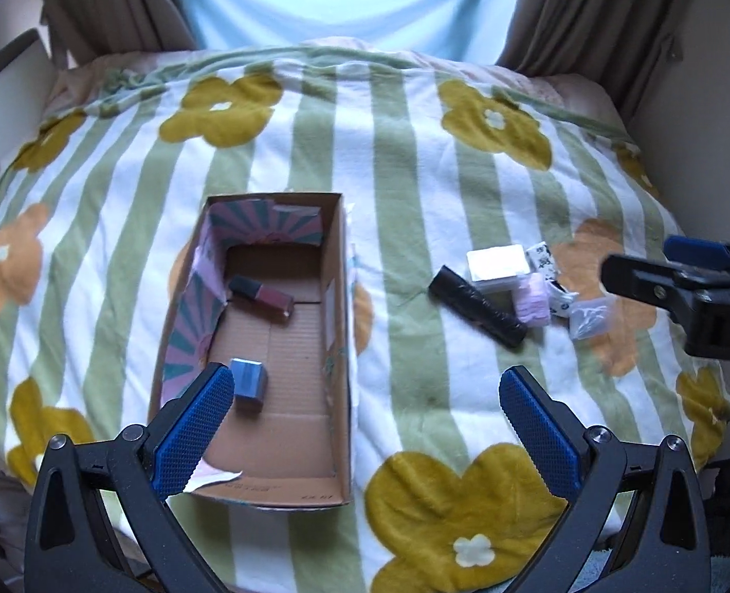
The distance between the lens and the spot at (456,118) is 56.5 centimeters.
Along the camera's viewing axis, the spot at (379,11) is 74.8 centimeters out.
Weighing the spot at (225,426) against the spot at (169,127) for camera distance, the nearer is the spot at (225,426).
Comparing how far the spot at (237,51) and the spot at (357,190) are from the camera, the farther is the spot at (237,51).
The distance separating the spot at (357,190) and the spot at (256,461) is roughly 42.1 centimeters.
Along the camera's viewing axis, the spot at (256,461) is 31.0 centimeters out.
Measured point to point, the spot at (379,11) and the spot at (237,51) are 51.4 centimeters apart.
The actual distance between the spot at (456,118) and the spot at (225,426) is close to 67.3 centimeters.
